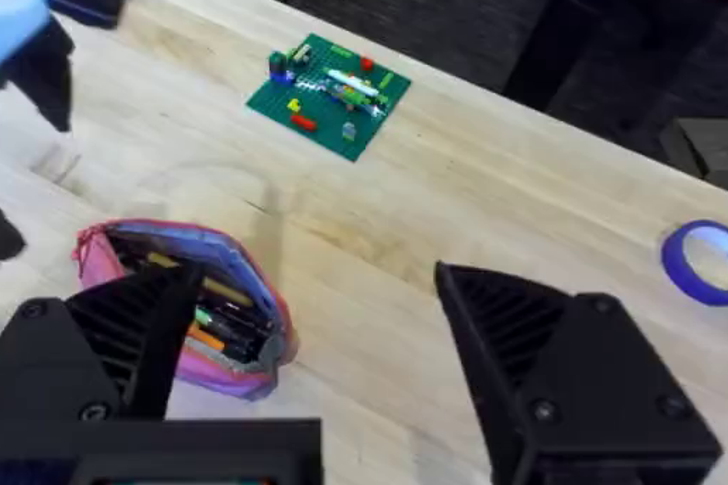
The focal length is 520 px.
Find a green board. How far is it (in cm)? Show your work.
Pixel: (330, 95)
Endpoints: (269, 62), (384, 122)
Size in pixels = √((384 − 269)² + (122 − 62)²) = 130 px
True size ≈ 16.6 cm
Depth = focal length × true size / size in pixels = 520 × 16.6 / 130 = 66.4 cm
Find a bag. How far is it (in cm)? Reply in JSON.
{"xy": [236, 327], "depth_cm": 48.3}
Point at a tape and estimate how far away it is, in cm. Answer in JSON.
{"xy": [708, 260], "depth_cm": 59.1}
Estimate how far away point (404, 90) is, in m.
0.686
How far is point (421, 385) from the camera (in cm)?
50.5
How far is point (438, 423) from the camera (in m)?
0.489
